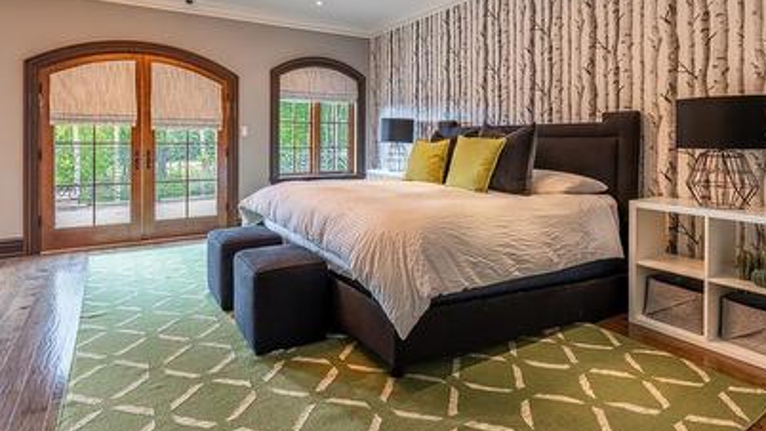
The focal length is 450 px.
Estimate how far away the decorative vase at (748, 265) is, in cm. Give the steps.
Edges: (747, 249), (747, 280)
True span ~ 16.8 cm
Apparent span = 280 - 249 = 31 px
Depth = focal length * true span / apparent span = 450 * 16.8 / 31 = 243.9 cm
